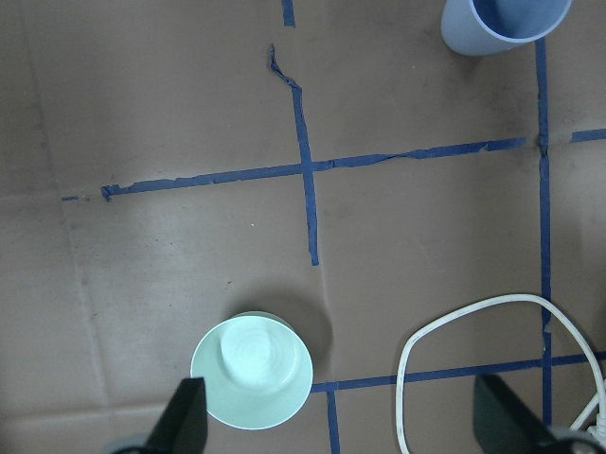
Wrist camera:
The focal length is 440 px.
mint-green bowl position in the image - (251, 371)
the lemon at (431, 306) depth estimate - not visible
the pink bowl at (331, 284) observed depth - pink bowl not visible
